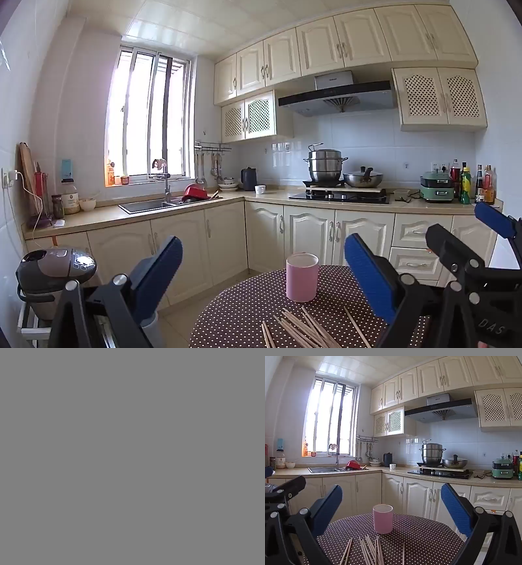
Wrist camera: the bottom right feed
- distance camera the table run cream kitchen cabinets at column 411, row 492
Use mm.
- 1480 millimeters
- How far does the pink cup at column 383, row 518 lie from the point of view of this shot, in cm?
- 45.4 centimeters
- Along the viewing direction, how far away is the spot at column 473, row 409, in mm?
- 1101 millimeters
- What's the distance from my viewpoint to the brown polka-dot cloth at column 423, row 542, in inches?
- 15.6 inches
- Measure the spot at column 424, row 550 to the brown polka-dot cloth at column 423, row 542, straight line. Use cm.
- 5.2 centimeters
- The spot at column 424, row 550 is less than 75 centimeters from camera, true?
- yes
